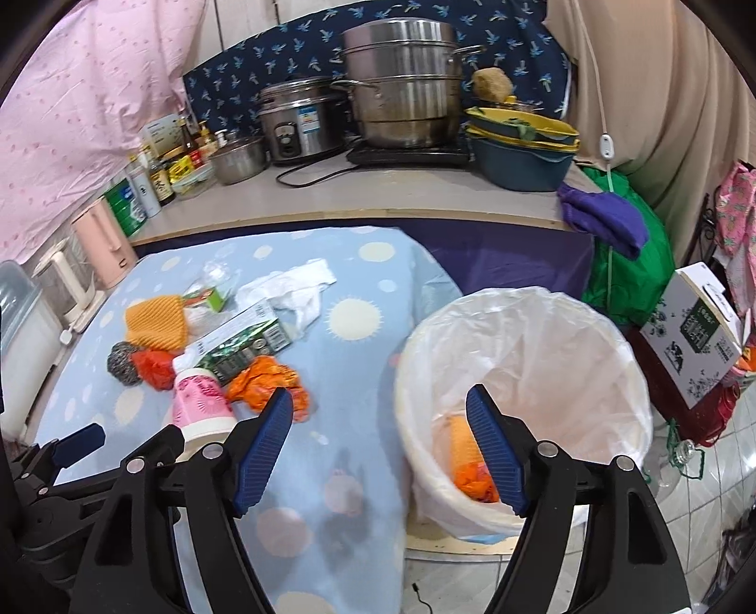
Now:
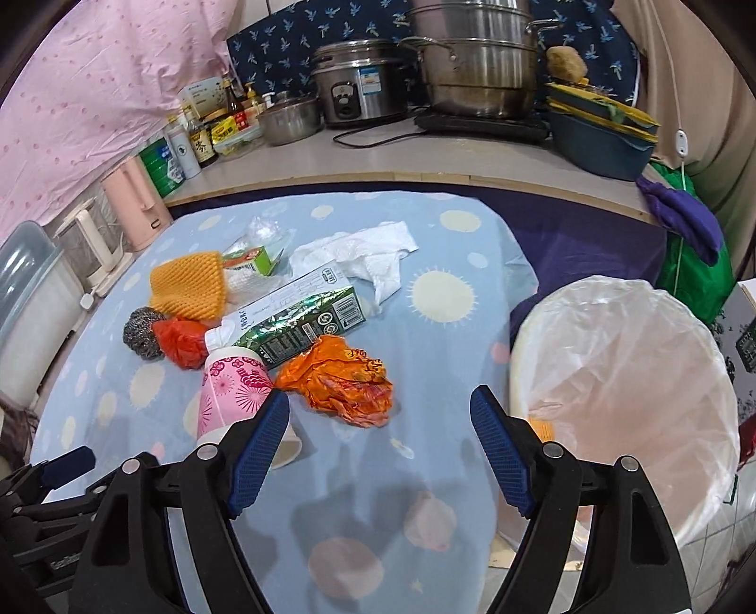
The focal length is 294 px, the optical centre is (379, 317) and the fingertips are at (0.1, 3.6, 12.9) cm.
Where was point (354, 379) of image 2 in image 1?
[278, 386]
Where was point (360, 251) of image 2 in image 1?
[288, 288]
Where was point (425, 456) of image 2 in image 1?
[337, 442]
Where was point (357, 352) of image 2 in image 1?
[282, 366]
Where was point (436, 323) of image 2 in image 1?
[347, 341]
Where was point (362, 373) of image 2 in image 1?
[283, 381]
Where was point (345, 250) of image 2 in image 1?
[277, 287]
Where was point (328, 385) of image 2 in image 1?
[260, 391]
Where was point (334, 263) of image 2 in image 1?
[265, 300]
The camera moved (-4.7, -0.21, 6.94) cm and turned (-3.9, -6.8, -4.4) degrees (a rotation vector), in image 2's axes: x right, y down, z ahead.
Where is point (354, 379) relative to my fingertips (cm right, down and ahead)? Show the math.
Same point in image 1: (278, 386)
Lens distortion: too large to triangulate
Depth by eye ≈ 18.2 cm
Right of the camera = (x - centre x) · depth / focal length = (354 - 379) · 18.2 / 294 = -1.5 cm
Down from the camera = (y - centre y) · depth / focal length = (379 - 317) · 18.2 / 294 = 3.8 cm
From the fingertips = (right, down, depth) - fingertips = (-1.5, 3.8, 18.2) - (0.1, 3.6, 12.9) = (-1.6, 0.2, 5.3) cm
Would the fingertips close on that exact spot? no
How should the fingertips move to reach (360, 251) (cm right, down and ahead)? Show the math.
Same point in image 1: (288, 288)
Lens distortion: too large to triangulate
Depth by eye ≈ 28.9 cm
Right of the camera ≈ -2.0 cm
Down from the camera ≈ -6.6 cm
From the fingertips = (right, down, depth) - fingertips = (-2.0, -6.6, 28.9) - (0.1, 3.6, 12.9) = (-2.1, -10.2, 16.0) cm
Would the fingertips close on that exact spot? no
